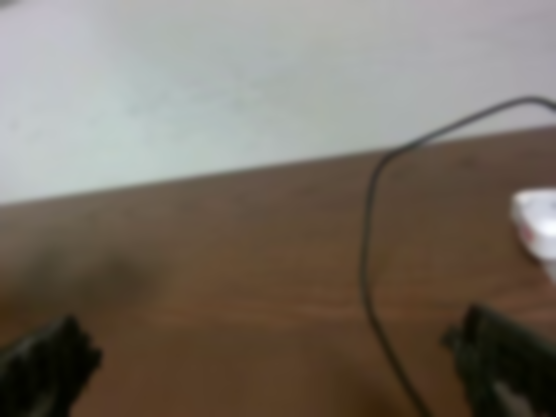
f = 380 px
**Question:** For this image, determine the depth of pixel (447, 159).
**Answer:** around 52.5 cm

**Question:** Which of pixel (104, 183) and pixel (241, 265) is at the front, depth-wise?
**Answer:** pixel (241, 265)

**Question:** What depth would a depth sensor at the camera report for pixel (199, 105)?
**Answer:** around 62.8 cm

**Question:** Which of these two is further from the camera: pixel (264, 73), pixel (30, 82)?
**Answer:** pixel (30, 82)

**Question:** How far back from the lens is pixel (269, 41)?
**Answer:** around 54.8 cm

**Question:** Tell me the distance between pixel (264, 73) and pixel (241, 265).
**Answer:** around 30.5 cm

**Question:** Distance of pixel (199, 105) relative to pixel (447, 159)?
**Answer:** around 39.4 cm

